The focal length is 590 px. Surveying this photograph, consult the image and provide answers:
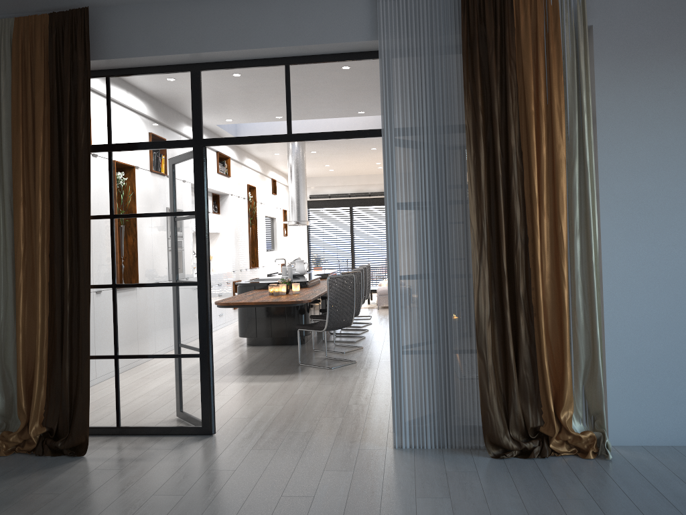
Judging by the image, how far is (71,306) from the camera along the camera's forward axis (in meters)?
4.05

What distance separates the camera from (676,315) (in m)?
3.76

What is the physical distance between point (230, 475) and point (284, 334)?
4.56m

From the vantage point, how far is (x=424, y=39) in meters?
3.91

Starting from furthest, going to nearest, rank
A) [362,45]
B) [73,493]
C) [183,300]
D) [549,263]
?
[183,300] → [362,45] → [549,263] → [73,493]

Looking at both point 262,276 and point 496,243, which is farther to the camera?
point 262,276

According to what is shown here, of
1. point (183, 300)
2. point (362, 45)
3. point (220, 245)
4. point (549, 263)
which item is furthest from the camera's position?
point (220, 245)

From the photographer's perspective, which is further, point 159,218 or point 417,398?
point 159,218

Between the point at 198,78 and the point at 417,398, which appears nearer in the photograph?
the point at 417,398

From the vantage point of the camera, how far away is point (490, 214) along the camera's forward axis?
377cm

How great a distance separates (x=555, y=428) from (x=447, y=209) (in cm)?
150

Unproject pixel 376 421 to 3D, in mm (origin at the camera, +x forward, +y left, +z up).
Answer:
(4503, -251, -1360)

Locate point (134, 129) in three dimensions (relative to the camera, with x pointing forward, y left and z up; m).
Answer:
(4.38, 1.54, 0.83)

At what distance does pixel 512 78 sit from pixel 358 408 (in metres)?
2.81

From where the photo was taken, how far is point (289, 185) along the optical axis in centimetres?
1099

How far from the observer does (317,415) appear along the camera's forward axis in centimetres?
472

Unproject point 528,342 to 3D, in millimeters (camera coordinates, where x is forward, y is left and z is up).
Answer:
(3744, -1168, -636)

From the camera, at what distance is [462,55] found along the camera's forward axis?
3.77 m

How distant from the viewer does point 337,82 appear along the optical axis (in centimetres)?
422

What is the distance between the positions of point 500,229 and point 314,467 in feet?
6.08

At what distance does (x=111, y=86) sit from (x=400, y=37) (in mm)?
2155

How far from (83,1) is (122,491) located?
3191 mm

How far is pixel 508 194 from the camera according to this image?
12.4ft
